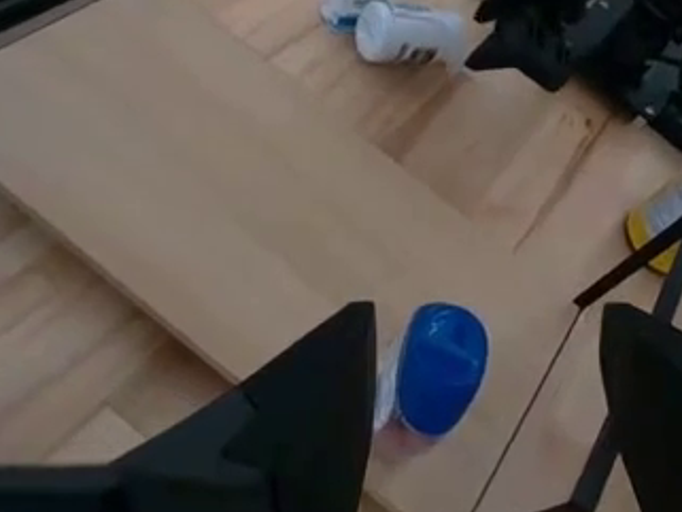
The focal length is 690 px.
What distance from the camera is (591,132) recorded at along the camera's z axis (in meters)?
0.643

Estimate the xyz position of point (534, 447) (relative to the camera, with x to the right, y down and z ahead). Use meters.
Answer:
(0.135, 0.133, 0.472)

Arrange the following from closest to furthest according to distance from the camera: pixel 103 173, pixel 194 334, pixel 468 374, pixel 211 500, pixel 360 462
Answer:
pixel 211 500, pixel 360 462, pixel 468 374, pixel 194 334, pixel 103 173

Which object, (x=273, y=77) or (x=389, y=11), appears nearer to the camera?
(x=273, y=77)

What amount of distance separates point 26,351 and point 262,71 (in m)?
0.240

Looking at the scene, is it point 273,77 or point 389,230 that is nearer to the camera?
point 389,230

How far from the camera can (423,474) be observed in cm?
39.7

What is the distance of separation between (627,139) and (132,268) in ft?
1.604

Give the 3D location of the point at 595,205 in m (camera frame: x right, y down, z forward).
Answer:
(0.231, -0.046, 0.599)

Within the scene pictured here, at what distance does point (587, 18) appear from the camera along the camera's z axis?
0.675m

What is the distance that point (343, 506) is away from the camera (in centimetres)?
8.7

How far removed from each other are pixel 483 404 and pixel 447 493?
0.197ft

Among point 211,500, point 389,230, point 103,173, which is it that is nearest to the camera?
point 211,500

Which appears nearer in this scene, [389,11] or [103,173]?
[103,173]

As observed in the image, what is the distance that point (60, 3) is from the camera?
21.22 inches

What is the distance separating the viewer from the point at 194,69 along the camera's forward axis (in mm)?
491

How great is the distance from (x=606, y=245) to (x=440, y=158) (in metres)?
0.165

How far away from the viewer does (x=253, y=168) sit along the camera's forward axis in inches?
18.33

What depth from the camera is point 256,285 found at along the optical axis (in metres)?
0.425

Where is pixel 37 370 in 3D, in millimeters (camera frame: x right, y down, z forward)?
(-169, 64, 416)

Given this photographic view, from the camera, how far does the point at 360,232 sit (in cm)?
46.3

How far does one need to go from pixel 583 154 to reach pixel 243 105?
32.8cm
